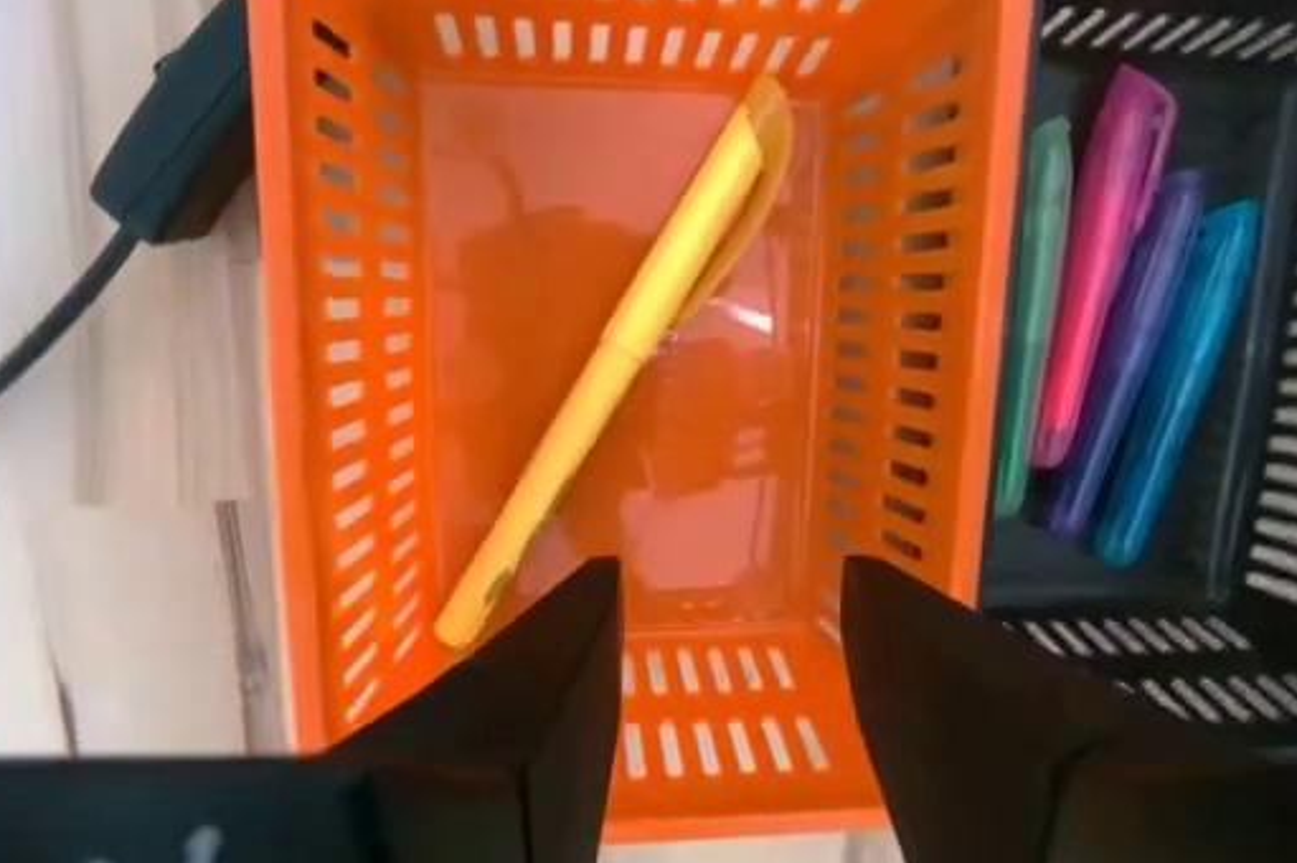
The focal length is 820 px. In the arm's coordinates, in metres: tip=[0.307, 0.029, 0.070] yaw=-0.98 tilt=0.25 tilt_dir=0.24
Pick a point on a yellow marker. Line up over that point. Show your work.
Yellow marker: at (620, 354)
Where the gripper would land: (680, 499)
Error right in the image: about -0.014 m
Error up in the image: about 0.033 m
Image right, in the arm's axes = (cos(yaw), sin(yaw)) = (cos(-0.98), sin(-0.98)) = (0.557, -0.830)
Image up, in the arm's axes = (-sin(yaw), cos(yaw)) = (0.830, 0.557)
Move = error right * image right + error up * image up = -0.014 * (0.557, -0.830) + 0.033 * (0.830, 0.557) = (0.020, 0.030) m
Target = tip + move = (0.307, 0.029) + (0.020, 0.030) = (0.327, 0.059) m
Length of the move = sqrt(0.020^2 + 0.030^2) = 0.036 m
Lined up already (within 0.02 m)? 0.036 >= 0.02, so no
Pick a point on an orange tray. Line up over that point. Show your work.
Orange tray: at (331, 374)
Where the gripper would land: (680, 499)
Error right in the image: about -0.061 m
Error up in the image: about 0.030 m
Image right, in the arm's axes = (cos(yaw), sin(yaw)) = (cos(-0.98), sin(-0.98)) = (0.557, -0.830)
Image up, in the arm's axes = (-sin(yaw), cos(yaw)) = (0.830, 0.557)
Move = error right * image right + error up * image up = -0.061 * (0.557, -0.830) + 0.030 * (0.830, 0.557) = (-0.009, 0.067) m
Target = tip + move = (0.307, 0.029) + (-0.009, 0.067) = (0.298, 0.096) m
Length of the move = sqrt((-0.009)^2 + 0.067^2) = 0.068 m
Lined up already (within 0.02 m)? 0.068 >= 0.02, so no
